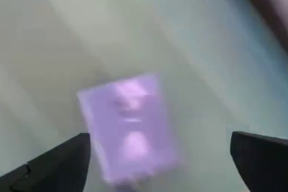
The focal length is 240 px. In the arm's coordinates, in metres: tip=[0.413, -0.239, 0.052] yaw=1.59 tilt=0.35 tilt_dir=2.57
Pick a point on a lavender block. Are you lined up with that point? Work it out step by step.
Lavender block: at (128, 127)
Where the gripper would land: (147, 130)
Error right in the picture ≈ -0.011 m
Error up in the picture ≈ 0.002 m
Picture right, in the arm's axes = (cos(yaw), sin(yaw)) = (cos(1.59), sin(1.59)) = (-0.019, 1.000)
Picture up, in the arm's axes = (-sin(yaw), cos(yaw)) = (-1.000, -0.019)
Move = error right × picture right + error up × picture up = -0.011 × (-0.019, 1.000) + 0.002 × (-1.000, -0.019) = (-0.002, -0.011) m
Target = tip + move = (0.413, -0.239) + (-0.002, -0.011) = (0.411, -0.250) m
Length of the move = √((-0.002)² + (-0.011)²) = 0.011 m
Lined up (within 0.02 m)? 0.011 < 0.02, so yes
